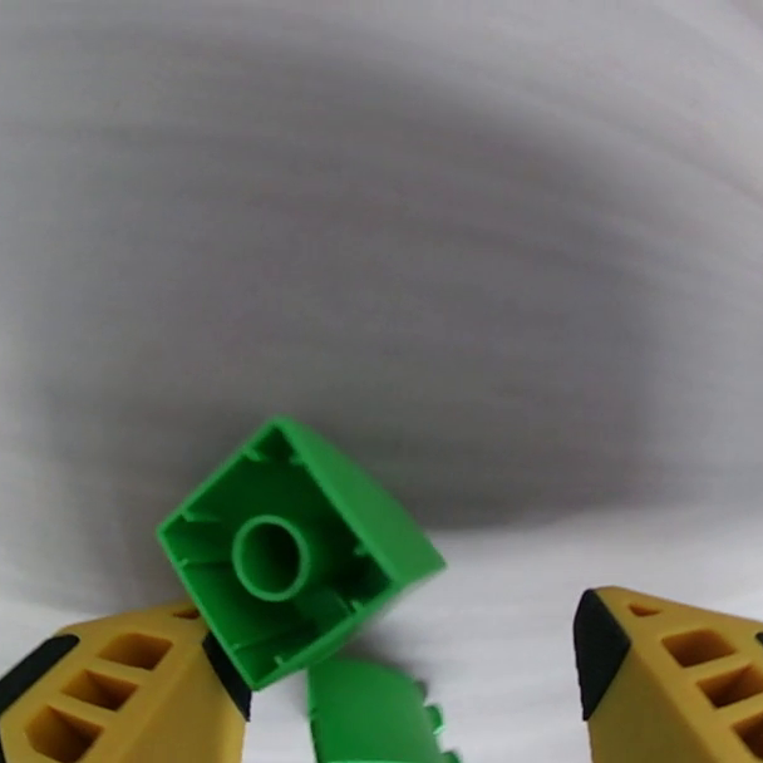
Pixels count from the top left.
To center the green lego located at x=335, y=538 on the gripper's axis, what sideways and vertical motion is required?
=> left 1.2 cm, then up 2.7 cm
